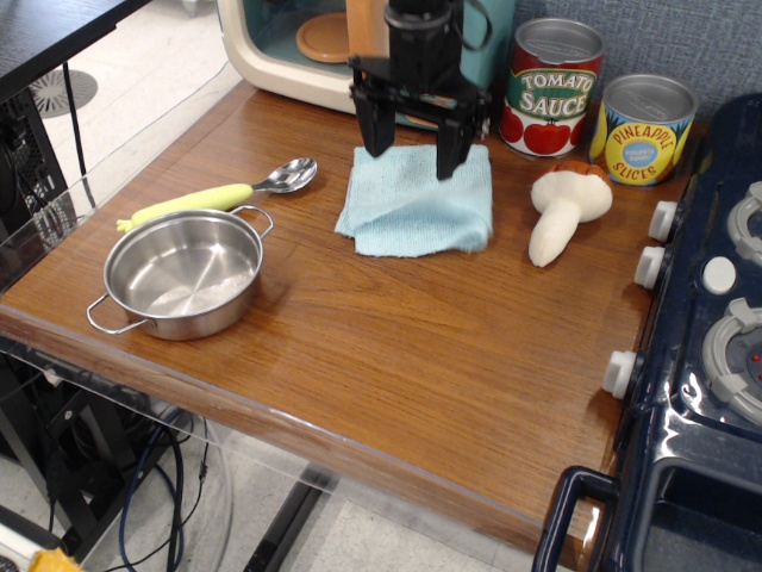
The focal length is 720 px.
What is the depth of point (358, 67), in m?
0.479
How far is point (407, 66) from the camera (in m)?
0.449
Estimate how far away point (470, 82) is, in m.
0.459
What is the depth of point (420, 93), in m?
0.457
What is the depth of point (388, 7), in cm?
43.7
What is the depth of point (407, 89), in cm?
45.8
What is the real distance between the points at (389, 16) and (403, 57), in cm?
2.7
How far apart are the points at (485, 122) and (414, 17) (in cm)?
7.9
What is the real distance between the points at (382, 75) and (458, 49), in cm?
5.2
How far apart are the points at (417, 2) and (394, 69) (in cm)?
4.9
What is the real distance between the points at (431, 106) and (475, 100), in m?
0.038
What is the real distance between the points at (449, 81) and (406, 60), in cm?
3.2
